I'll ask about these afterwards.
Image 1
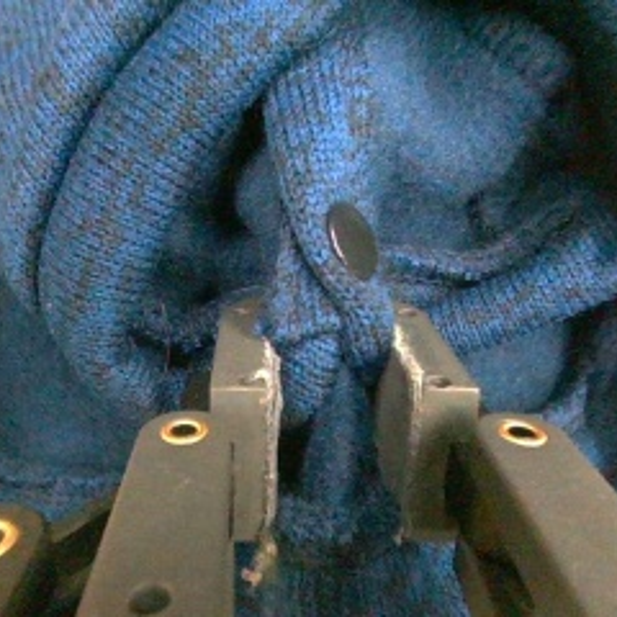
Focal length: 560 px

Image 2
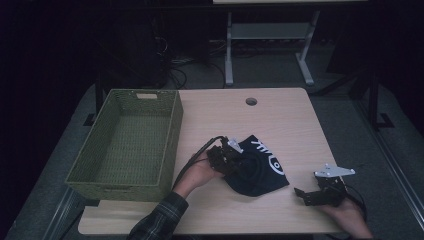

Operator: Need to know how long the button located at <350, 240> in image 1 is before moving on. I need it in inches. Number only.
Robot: 0.5
